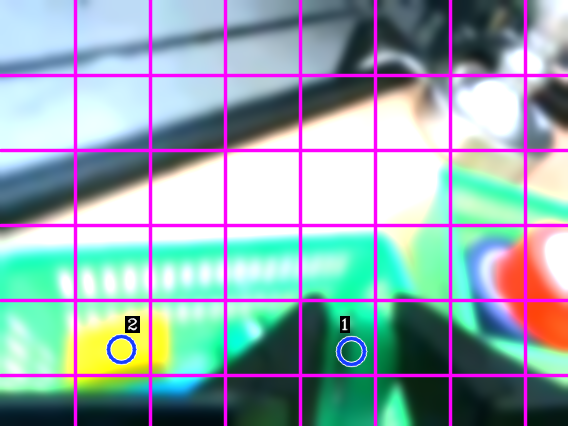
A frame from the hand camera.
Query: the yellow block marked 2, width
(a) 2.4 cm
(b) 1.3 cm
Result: a
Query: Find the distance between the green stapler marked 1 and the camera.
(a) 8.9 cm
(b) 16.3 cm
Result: a
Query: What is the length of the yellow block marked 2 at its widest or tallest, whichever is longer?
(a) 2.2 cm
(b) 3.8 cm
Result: b
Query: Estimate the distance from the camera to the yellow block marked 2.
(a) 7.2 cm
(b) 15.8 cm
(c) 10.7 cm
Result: b
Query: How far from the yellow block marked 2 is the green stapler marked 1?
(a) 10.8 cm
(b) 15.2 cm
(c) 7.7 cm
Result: a
